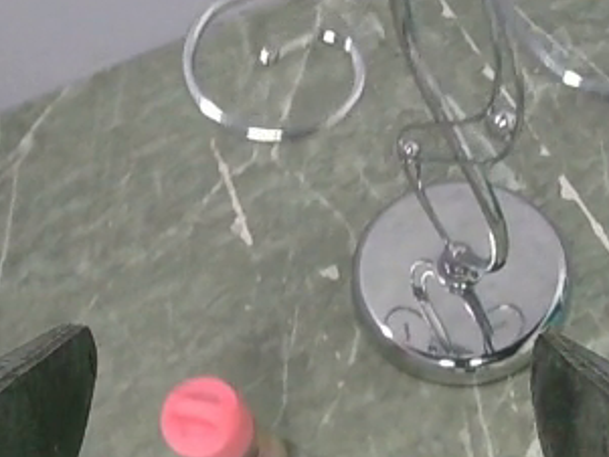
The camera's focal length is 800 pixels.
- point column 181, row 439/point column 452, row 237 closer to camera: point column 181, row 439
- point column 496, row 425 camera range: 48.7 cm
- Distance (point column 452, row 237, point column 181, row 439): 23.8 cm
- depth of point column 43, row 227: 62.4 cm
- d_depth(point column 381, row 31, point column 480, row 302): 15.5 cm
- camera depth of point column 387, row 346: 51.1 cm
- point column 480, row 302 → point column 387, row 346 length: 6.6 cm
